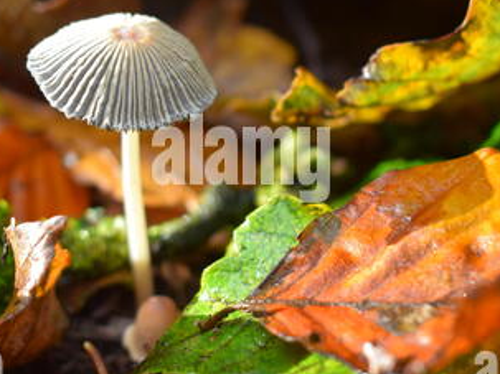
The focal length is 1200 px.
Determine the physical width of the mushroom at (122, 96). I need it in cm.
About 2.3 cm.
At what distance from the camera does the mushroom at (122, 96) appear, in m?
About 0.170 m.
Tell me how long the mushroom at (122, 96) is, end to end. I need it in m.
About 0.040 m.
